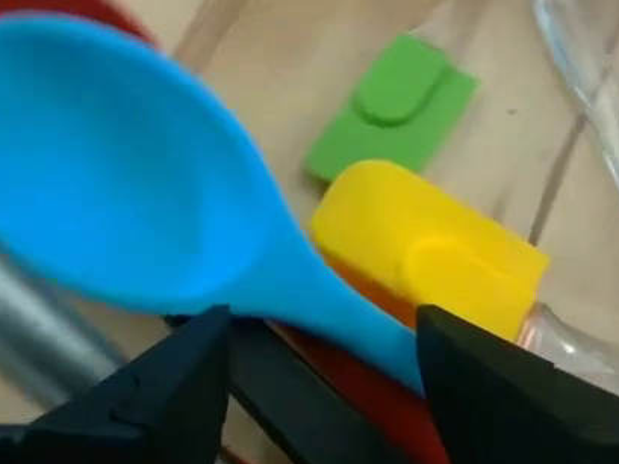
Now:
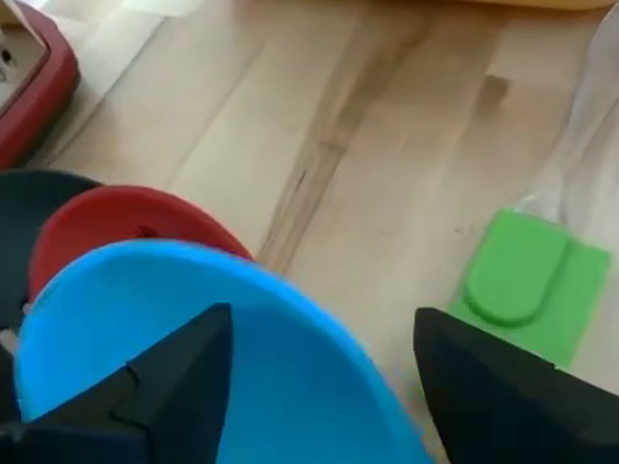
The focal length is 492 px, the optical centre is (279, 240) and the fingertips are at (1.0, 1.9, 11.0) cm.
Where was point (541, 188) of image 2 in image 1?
[436, 19]
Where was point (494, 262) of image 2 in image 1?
[383, 74]
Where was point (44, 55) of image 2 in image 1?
out of view
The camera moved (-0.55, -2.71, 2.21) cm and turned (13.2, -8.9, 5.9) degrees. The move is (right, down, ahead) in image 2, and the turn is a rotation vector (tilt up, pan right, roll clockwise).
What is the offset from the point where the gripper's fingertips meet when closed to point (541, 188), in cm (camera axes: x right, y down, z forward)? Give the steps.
In image 1: (436, 19)
Lens distortion: small
With the camera's turn undone = (436, 19) rotated by (-13.2, 8.9, -5.9) degrees = (491, 118)
Disparity in y = 118 - 188 = -70 px
Pixels from centre = 118 - 240 = -122 px
Depth = (focal length * move down - pixels from centre * move ahead) / disparity = (492 * (-2.71) - (-122) * 2.21) / (-70) = (-1333.32 - (-269.62)) / (-70) = -1063.7 / (-70) = 15.2 cm
Right of the camera = (x - centre x) * depth / focal length = (541 - 279) * 15.2 / 492 = 8.1 cm
Down from the camera = (y - centre y) * depth / focal length = (188 - 240) * 15.2 / 492 = -1.6 cm
From the fingertips = (right, down, depth) - fingertips = (8.1, -1.6, 15.2) - (1.0, 1.9, 11.0) = (7.1, -3.5, 4.2) cm
Between the fingers? no
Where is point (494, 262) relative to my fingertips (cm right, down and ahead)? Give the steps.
In image 1: (383, 74)
Lens distortion: small
With the camera's turn undone = (383, 74) rotated by (-13.2, 8.9, -5.9) degrees = (447, 175)
Disparity in y = 175 - 262 = -87 px
Pixels from centre = 175 - 240 = -65 px
Depth = (focal length * move down - pixels from centre * move ahead) / disparity = (492 * (-2.71) - (-65) * 2.21) / (-87) = (-1333.32 - (-143.65)) / (-87) = -1189.67 / (-87) = 13.7 cm
Right of the camera = (x - centre x) * depth / focal length = (494 - 279) * 13.7 / 492 = 6.0 cm
Down from the camera = (y - centre y) * depth / focal length = (262 - 240) * 13.7 / 492 = 0.6 cm
From the fingertips = (right, down, depth) - fingertips = (6.0, 0.6, 13.7) - (1.0, 1.9, 11.0) = (5.0, -1.3, 2.7) cm
Between the fingers? no
